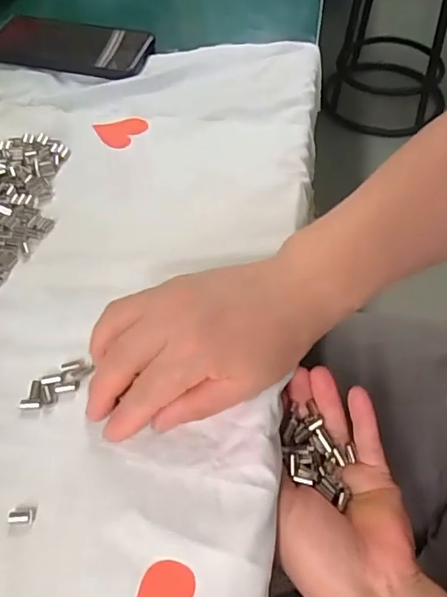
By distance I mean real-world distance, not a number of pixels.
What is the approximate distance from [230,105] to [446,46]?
136.5 cm

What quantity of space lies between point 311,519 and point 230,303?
118 millimetres

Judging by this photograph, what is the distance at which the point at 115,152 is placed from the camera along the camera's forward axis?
428mm

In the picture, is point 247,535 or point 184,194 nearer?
point 247,535

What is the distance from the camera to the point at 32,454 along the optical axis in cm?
28.2

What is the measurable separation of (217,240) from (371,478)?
17.6cm

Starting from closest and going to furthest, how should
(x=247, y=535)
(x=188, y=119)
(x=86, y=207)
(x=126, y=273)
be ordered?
(x=247, y=535), (x=126, y=273), (x=86, y=207), (x=188, y=119)

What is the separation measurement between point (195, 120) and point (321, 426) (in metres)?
0.27

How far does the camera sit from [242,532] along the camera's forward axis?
256 millimetres

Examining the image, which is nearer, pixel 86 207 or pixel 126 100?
pixel 86 207

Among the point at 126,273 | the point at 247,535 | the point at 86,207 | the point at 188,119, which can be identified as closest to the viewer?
the point at 247,535

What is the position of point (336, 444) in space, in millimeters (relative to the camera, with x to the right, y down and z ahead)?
(66, 85, 321)

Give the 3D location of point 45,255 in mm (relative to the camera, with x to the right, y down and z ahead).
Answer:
(-125, -30, 363)

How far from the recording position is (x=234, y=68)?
487 millimetres

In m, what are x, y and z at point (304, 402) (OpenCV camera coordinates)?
(0.049, 0.063, 0.331)

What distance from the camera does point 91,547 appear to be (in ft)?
0.84

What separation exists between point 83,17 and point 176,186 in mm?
715

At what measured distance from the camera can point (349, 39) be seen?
166.9 centimetres

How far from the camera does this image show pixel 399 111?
1.57m

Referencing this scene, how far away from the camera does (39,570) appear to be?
0.25 metres

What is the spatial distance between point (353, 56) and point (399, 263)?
1696 millimetres

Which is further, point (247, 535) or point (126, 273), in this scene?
point (126, 273)

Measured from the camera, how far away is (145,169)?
1.358 feet
